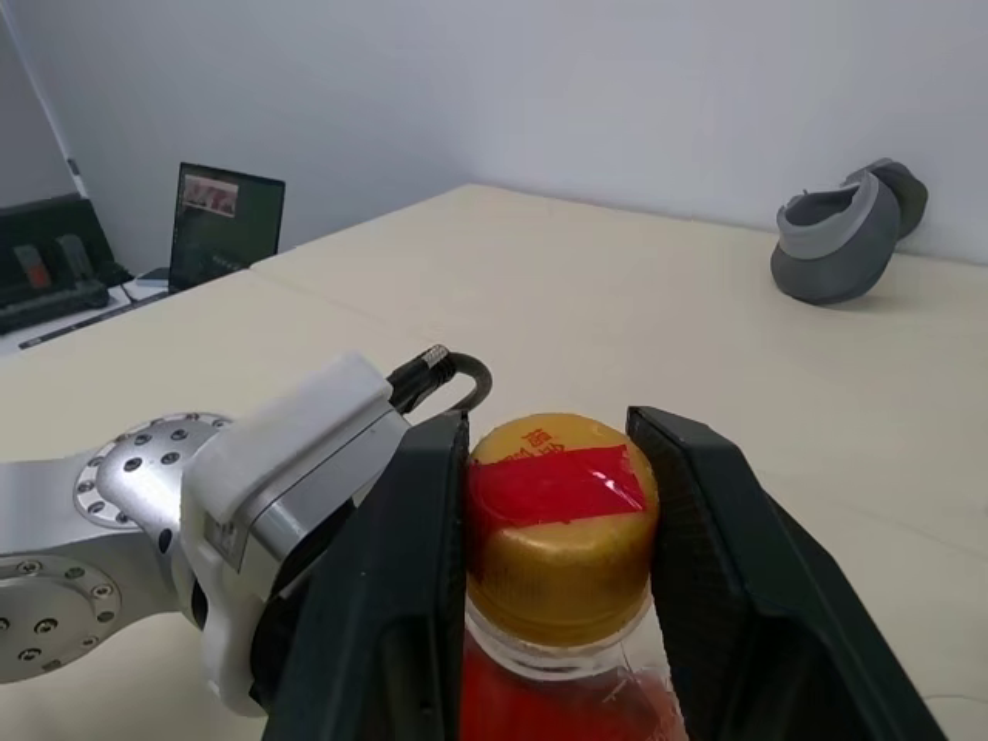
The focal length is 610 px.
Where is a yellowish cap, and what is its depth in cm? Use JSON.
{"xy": [558, 582], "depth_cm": 7.5}
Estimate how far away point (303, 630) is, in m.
0.057
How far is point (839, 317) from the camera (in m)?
0.448
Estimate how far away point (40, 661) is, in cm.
18.6
